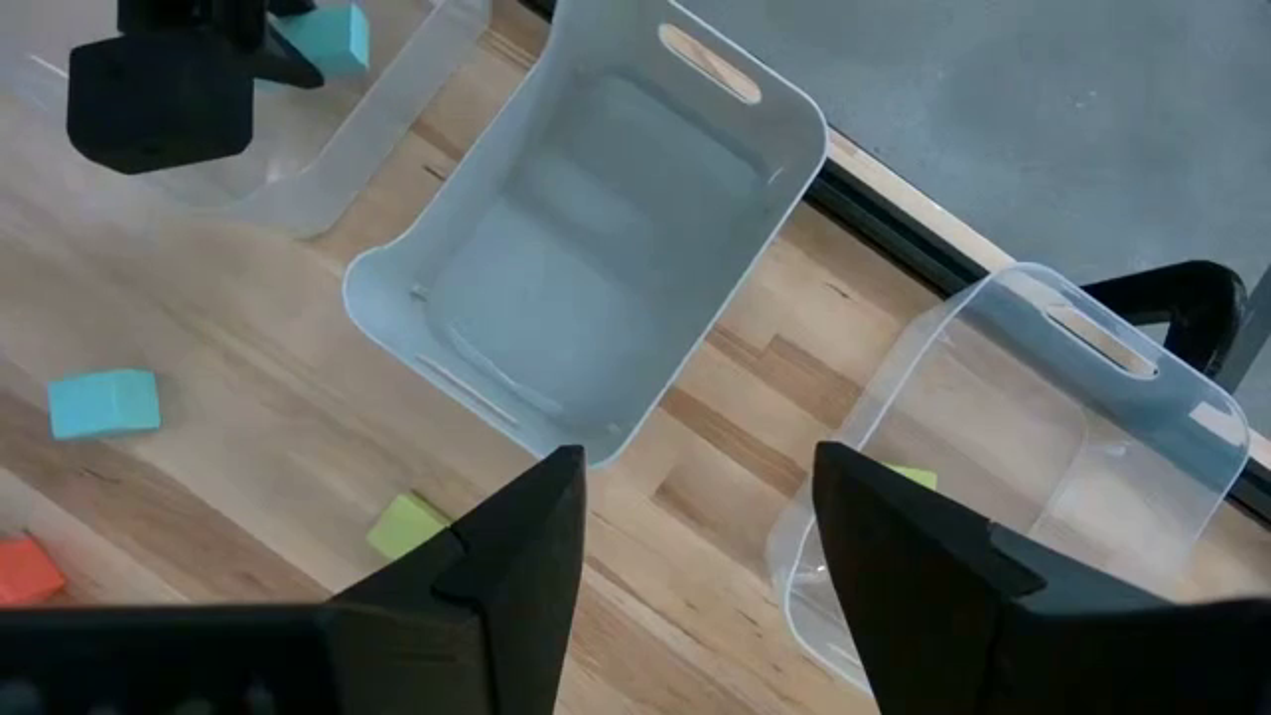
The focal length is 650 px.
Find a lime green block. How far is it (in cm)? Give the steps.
Location: (408, 525)
Edge pixels: (383, 555), (427, 504)
Size in the image = √((427 − 383)² + (555 − 504)²) = 67 px
True size ≈ 3.4 cm
Depth = focal length × true size ÷ size in the image = 650 × 3.4 ÷ 67 = 33.0 cm
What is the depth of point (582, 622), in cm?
34.7
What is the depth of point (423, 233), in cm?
31.5
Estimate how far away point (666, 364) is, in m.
0.356
